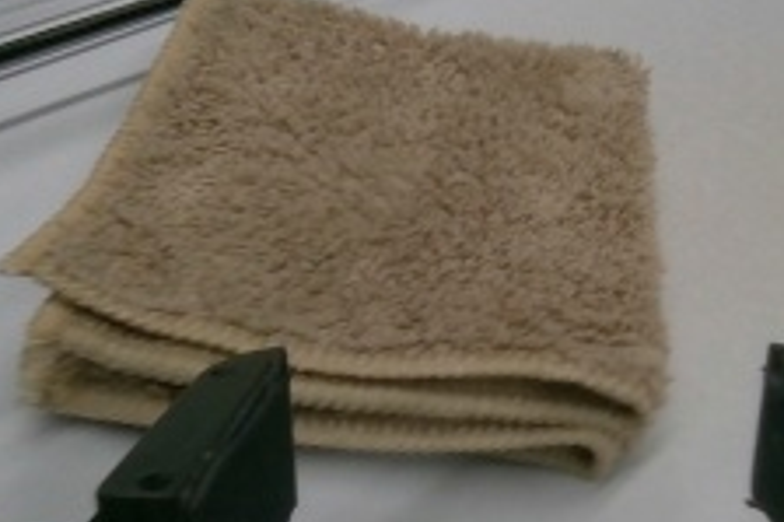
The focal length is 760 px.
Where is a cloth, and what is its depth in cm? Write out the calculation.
Location: (365, 201)
Edges: (80, 189), (661, 259)
Size in pixels = sqrt((661 - 80)^2 + (259 - 189)^2) = 585 px
True size: about 12.7 cm
Distance from the camera = focal length * true size / size in pixels = 760 * 12.7 / 585 = 16.5 cm
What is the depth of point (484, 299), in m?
0.158
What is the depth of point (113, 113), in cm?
20.4
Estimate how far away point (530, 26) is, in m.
0.252
